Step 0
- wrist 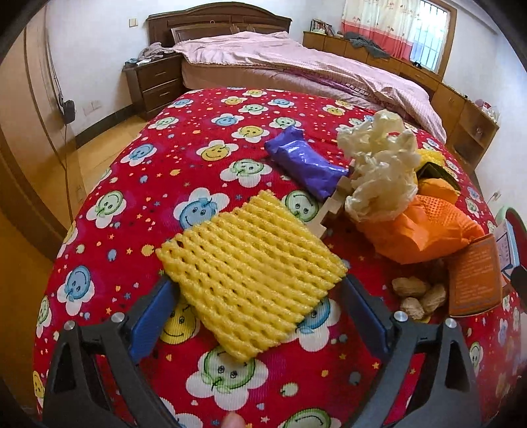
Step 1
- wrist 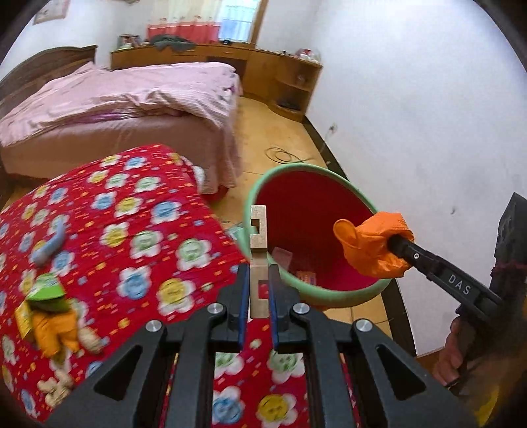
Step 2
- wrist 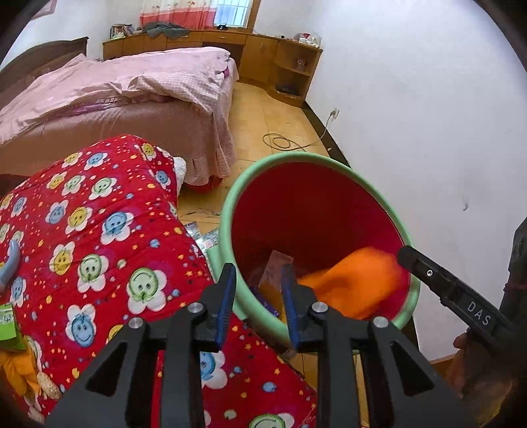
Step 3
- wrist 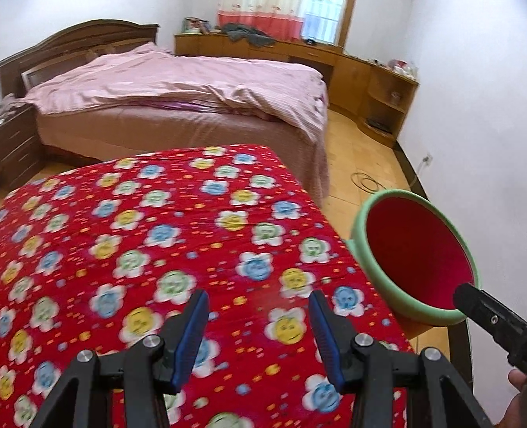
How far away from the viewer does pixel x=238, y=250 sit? approximately 0.264 meters
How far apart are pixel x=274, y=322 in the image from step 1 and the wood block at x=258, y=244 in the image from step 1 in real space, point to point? approximately 0.059 meters
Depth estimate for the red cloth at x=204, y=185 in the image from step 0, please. approximately 0.157 meters
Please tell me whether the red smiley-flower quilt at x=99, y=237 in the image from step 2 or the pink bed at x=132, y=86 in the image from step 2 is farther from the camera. the pink bed
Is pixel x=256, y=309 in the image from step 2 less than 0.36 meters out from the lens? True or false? true
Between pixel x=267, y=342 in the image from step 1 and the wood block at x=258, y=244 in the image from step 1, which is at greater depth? pixel x=267, y=342 in the image from step 1
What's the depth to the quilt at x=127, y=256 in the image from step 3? approximately 0.233 meters
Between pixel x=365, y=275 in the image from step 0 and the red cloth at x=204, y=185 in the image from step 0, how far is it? approximately 0.137 meters
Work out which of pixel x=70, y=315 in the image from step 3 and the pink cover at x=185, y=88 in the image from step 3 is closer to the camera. pixel x=70, y=315 in the image from step 3
